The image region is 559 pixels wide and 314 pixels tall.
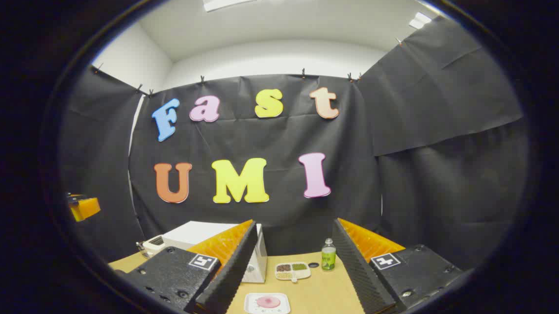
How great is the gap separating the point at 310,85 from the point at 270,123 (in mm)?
464

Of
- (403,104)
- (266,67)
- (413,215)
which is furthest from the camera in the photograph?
(266,67)

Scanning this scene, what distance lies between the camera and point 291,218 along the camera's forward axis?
0.855 m

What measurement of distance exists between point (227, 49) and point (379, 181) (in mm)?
2277

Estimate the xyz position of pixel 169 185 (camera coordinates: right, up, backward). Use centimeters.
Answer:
(-73.7, -20.7, -84.0)

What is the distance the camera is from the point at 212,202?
0.884m

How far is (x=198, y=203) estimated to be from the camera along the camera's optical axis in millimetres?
870

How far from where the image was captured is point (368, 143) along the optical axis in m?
0.924

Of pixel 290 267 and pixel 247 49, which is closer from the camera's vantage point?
pixel 290 267

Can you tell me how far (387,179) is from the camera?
2.565 feet

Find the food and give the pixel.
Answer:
(267, 302)

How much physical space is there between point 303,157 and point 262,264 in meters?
0.703

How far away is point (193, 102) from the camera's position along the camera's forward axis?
3.203 feet

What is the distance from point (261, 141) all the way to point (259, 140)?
1.9cm

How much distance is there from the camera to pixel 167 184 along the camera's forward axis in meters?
0.837

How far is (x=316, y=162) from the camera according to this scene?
3.034 feet

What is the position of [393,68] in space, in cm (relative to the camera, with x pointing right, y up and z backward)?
(69.2, 63.6, -62.4)

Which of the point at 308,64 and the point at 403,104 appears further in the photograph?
the point at 308,64
